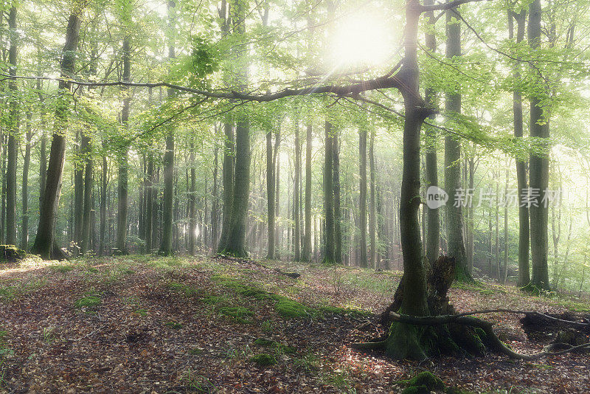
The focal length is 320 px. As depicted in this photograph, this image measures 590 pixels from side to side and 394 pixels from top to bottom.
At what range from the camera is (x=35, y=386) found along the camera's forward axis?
3.64m

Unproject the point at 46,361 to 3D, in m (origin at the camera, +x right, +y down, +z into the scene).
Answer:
(-3.29, 2.17, 4.18)

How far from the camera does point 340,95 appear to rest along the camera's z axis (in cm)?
586

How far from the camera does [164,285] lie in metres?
7.61

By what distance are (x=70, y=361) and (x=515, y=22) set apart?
20.2m

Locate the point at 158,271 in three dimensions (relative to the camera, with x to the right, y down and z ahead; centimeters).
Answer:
(-401, 217, 923)

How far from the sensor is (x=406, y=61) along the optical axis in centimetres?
517

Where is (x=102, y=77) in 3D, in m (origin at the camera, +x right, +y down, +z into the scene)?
(-10.95, -6.80, 17.91)

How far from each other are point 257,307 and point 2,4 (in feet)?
32.5

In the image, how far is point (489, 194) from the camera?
26297 mm

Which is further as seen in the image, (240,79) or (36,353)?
(240,79)

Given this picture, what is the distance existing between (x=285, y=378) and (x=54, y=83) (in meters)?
25.6

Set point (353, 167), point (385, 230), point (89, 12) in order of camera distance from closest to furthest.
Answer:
point (89, 12), point (353, 167), point (385, 230)

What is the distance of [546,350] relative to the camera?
5367 millimetres

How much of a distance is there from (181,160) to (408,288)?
29574 mm

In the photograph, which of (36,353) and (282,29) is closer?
(36,353)

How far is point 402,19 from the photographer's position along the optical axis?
21.9 feet

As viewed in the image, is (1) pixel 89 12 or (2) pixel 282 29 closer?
(2) pixel 282 29

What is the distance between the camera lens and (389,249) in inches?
1326

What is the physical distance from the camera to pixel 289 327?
19.5ft

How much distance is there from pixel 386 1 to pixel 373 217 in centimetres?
1489

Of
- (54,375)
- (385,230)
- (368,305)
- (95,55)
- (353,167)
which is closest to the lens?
(54,375)

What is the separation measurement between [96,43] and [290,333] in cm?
1575
